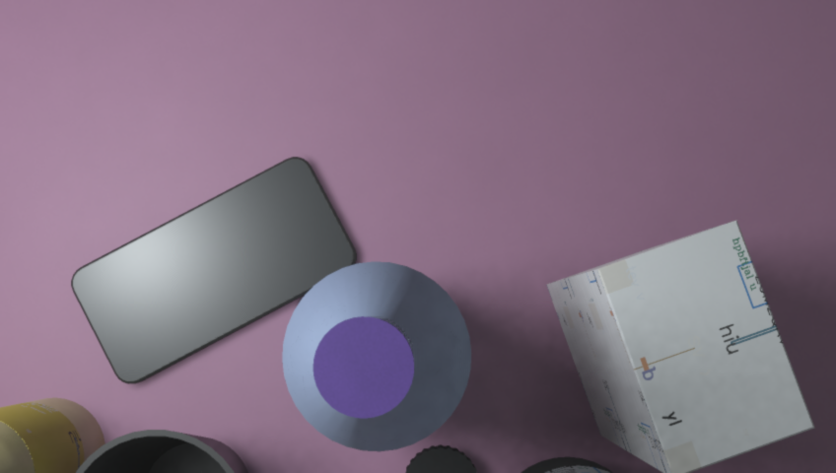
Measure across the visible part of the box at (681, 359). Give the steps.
Physical size: about 9.1 cm
Opposite edges: (642, 250), (718, 461)
Size in the image = sqrt((718 - 642)^2 + (461 - 250)^2) = 224 px
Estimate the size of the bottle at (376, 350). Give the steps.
Physical size: about 7.4 cm
Opposite edges: (376, 262), (376, 450)
Size in the image = 450 - 262 = 188 px
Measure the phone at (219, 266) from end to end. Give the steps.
Physical size: about 15.1 cm
Opposite edges: (95, 332), (332, 207)
Size in the image = sqrt((332 - 95)^2 + (332 - 207)^2) = 268 px
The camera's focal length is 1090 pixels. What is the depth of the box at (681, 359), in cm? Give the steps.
Depth = focal length * physical size / size in the image = 1090 * 9.1 / 224 = 44.3 cm
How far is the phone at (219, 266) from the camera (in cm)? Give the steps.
Depth = focal length * physical size / size in the image = 1090 * 15.1 / 268 = 61.4 cm
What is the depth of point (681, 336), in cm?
44.8
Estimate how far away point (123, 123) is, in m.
0.632
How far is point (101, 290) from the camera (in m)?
0.616
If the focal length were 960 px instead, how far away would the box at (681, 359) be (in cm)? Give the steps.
Depth = focal length * physical size / size in the image = 960 * 9.1 / 224 = 39.0 cm
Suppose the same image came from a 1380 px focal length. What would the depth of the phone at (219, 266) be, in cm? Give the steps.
Depth = focal length * physical size / size in the image = 1380 * 15.1 / 268 = 77.8 cm
